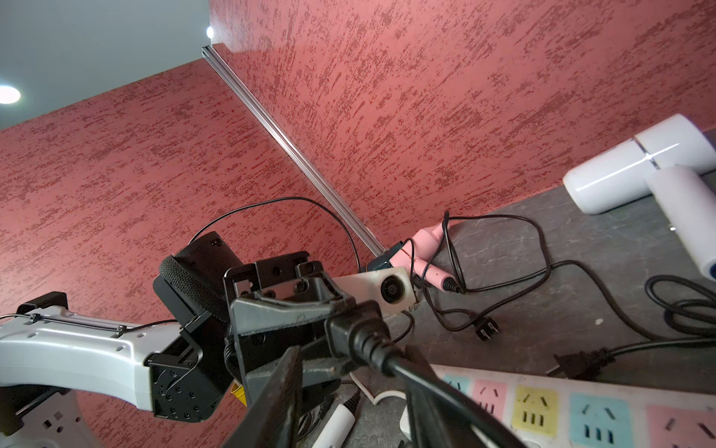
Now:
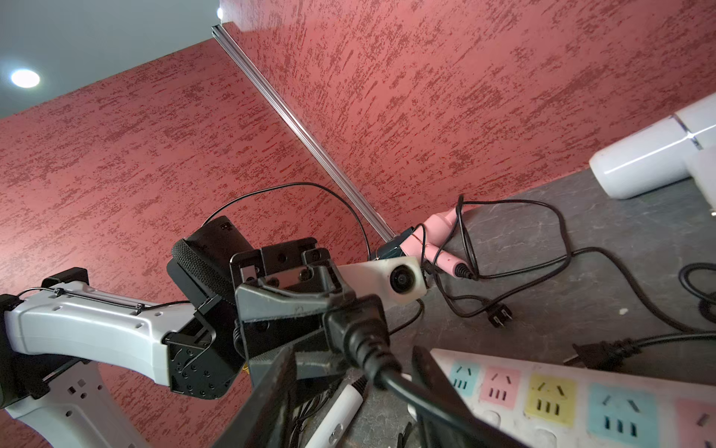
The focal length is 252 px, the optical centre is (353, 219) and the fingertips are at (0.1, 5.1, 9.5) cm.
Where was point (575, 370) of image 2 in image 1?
[557, 381]
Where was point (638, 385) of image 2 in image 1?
[614, 393]
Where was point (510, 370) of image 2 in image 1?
[497, 382]
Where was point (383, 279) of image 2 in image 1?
[375, 289]
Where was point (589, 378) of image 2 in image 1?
[569, 388]
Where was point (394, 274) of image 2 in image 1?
[384, 284]
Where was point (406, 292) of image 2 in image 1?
[396, 301]
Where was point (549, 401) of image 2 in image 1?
[534, 413]
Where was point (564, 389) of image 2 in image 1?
[547, 399]
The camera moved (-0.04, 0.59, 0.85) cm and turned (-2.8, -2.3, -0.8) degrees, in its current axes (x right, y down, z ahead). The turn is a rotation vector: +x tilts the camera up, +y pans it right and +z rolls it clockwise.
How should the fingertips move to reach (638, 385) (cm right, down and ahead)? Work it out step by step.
Match in image 1: (614, 393)
Lens distortion: small
Without the rotation = (614, 393) rotated by (2.8, 2.3, 0.8) degrees = (624, 386)
Parallax in x = 624 - 638 = -14 px
Pixels from centre = 624 - 353 = 271 px
Depth = (focal length × move right - pixels from centre × move ahead) / parallax = (252 × (-0.04) - 271 × 0.85) / (-14) = (-10.08 - 230.35) / (-14) = -240.43 / (-14) = 17.2 cm
Right of the camera ≈ 19.6 cm
Down from the camera ≈ 10.6 cm
From the fingertips = (right, down, depth) - fingertips = (19.6, 10.6, 17.2) - (0.1, 5.1, 9.5) = (19.5, 5.5, 7.7) cm
Between the fingers? no
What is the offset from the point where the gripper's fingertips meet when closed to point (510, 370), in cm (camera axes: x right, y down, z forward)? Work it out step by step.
Match in image 1: (497, 382)
Lens distortion: small
Without the rotation = (497, 382) rotated by (2.8, 2.3, 0.8) degrees = (504, 371)
Parallax in x = 504 - 510 = -6 px, too small to triangulate
Depth ≈ 24.0 cm
Right of the camera ≈ 15.1 cm
Down from the camera ≈ 13.4 cm
From the fingertips = (right, down, depth) - fingertips = (15.1, 13.4, 24.0) - (0.1, 5.1, 9.5) = (15.0, 8.3, 14.5) cm
Between the fingers? no
